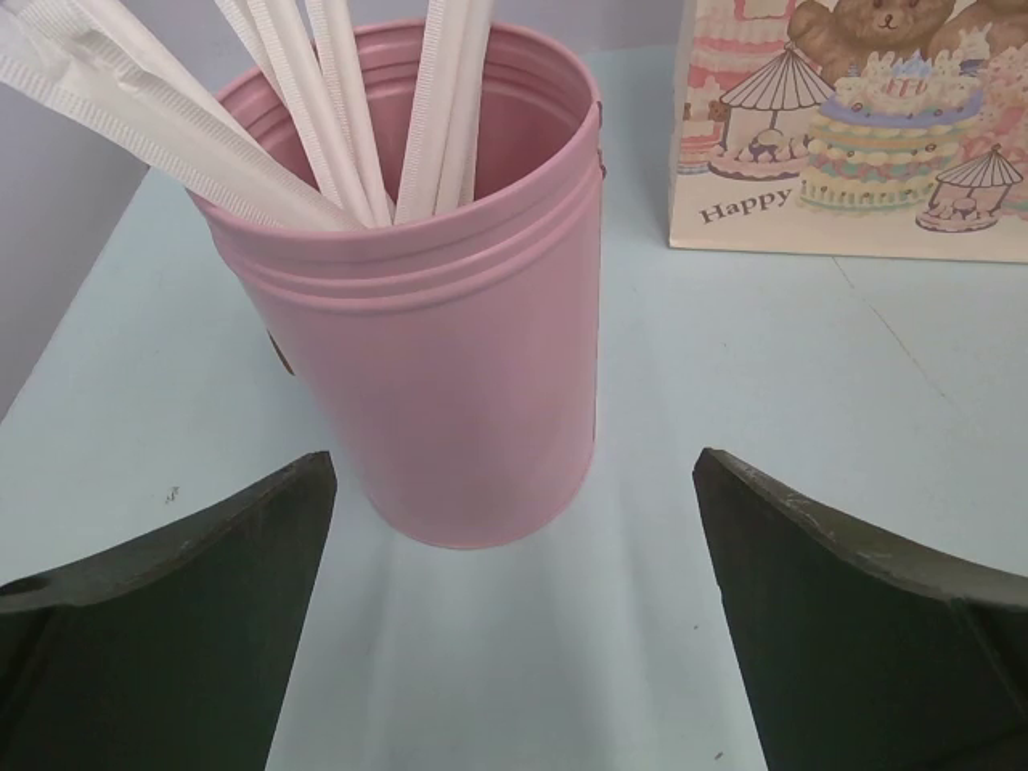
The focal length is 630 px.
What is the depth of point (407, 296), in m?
0.150
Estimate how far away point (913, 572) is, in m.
0.078
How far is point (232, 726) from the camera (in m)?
0.098
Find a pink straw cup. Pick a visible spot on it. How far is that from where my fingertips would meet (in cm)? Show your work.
Where the fingertips would meet: pixel (511, 465), depth ≈ 14.9 cm
Pink straw cup: pixel (437, 336), depth ≈ 16.0 cm
Forward = object depth − fingertip depth = 16.0 − 14.9 = 1.1 cm
Right of the fingertips ≈ -1.9 cm
Down from the fingertips ≈ -3.1 cm
Distance = √(forward² + right² + down²) = √(1.1² + (-1.9)² + (-3.1)²) = 3.8 cm
